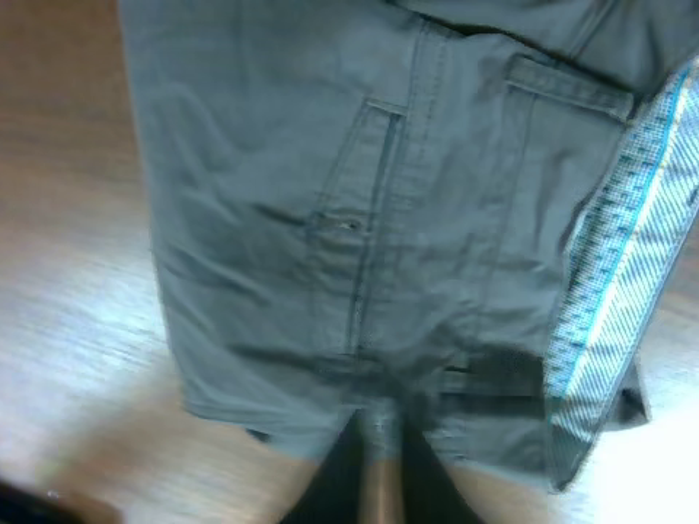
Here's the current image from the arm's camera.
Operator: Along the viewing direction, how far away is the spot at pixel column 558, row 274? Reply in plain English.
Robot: It's 9.6 in away.
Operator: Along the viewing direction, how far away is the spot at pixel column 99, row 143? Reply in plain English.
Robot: It's 12.7 in away.
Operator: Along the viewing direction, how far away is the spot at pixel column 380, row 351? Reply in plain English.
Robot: It's 11.4 in away.
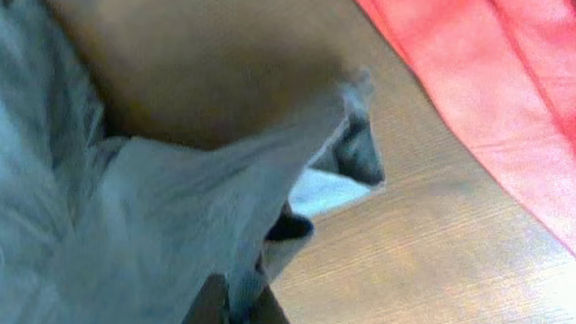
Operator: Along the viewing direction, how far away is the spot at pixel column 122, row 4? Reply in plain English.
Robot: It's 16.1 in away.
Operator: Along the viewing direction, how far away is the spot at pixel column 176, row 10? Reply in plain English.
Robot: It's 15.4 in away.
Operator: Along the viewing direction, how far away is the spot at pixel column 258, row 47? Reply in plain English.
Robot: It's 14.7 in away.
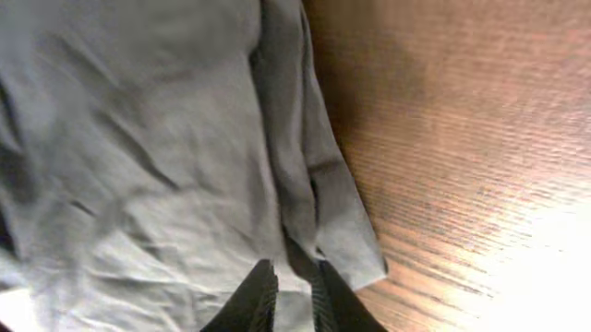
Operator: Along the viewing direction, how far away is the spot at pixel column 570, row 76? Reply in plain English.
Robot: It's 3.4 in away.
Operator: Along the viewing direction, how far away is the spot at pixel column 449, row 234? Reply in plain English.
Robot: It's 4.5 in away.
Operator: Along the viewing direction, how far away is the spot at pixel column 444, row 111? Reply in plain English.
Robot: It's 4.0 in away.
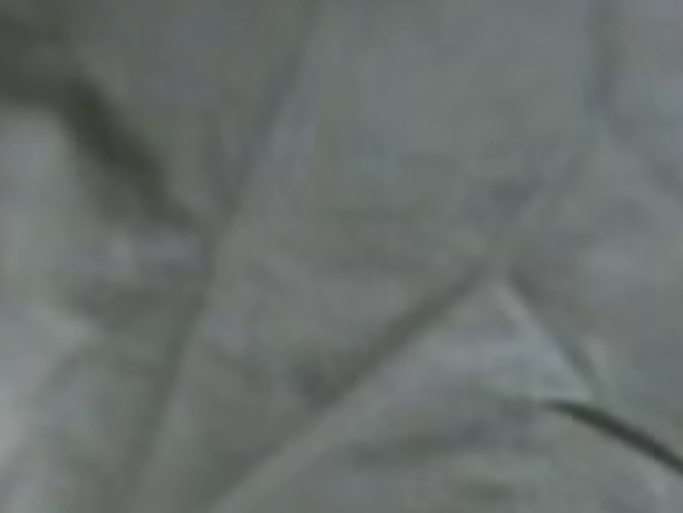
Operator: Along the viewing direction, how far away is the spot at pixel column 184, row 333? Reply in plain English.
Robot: It's 7.1 in away.
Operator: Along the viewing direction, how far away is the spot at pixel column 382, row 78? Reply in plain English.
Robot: It's 6.1 in away.
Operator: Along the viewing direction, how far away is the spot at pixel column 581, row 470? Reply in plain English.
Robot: It's 6.7 in away.
